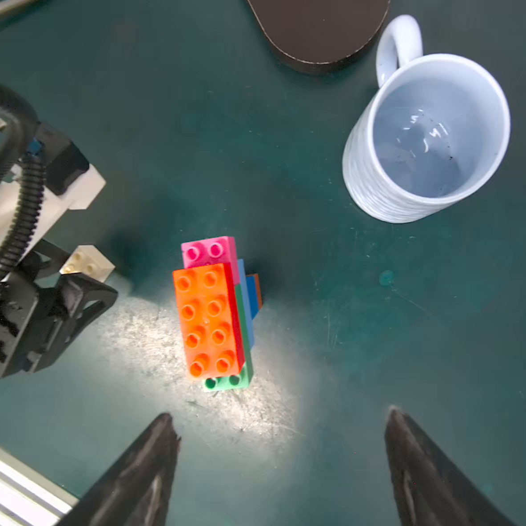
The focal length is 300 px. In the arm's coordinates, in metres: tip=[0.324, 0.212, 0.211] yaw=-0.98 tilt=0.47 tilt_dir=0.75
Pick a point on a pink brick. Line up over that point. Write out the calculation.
Pink brick: at (203, 252)
Spot straight below the gripper: (290, 318)
Error right in the picture ~ -0.056 m
Error up in the picture ~ 0.057 m
Picture right, in the arm's axes = (cos(yaw), sin(yaw)) = (cos(-0.98), sin(-0.98)) = (0.557, -0.830)
Picture up, in the arm's axes = (-sin(yaw), cos(yaw)) = (0.830, 0.557)
Move = error right * picture right + error up * picture up = -0.056 * (0.557, -0.830) + 0.057 * (0.830, 0.557) = (0.016, 0.078) m
New position = tip + move = (0.324, 0.212) + (0.016, 0.078) = (0.340, 0.290) m
Length of the move = sqrt(0.016**2 + 0.078**2) = 0.080 m
Lined up already (within 0.02 m)? 0.080 >= 0.02, so no
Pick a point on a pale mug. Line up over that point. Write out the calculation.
Pale mug: at (425, 149)
Spot straight below the gripper: (290, 318)
Error right in the picture ~ 0.123 m
Error up in the picture ~ 0.150 m
Picture right, in the arm's axes = (cos(yaw), sin(yaw)) = (cos(-0.98), sin(-0.98)) = (0.557, -0.830)
Picture up, in the arm's axes = (-sin(yaw), cos(yaw)) = (0.830, 0.557)
Move = error right * picture right + error up * picture up = 0.123 * (0.557, -0.830) + 0.150 * (0.830, 0.557) = (0.193, -0.019) m
New position = tip + move = (0.324, 0.212) + (0.193, -0.019) = (0.517, 0.193) m
Length of the move = sqrt(0.193**2 + (-0.019)**2) = 0.194 m
Lined up already (within 0.02 m)? 0.194 >= 0.02, so no
